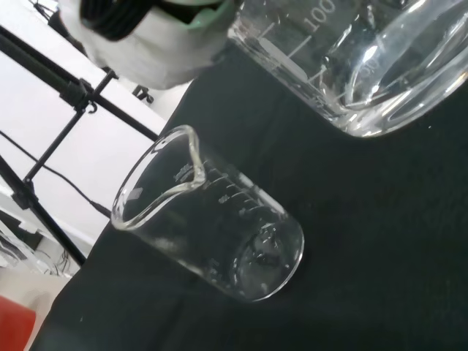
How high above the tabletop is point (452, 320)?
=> 0mm.
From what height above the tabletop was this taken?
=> 172mm.
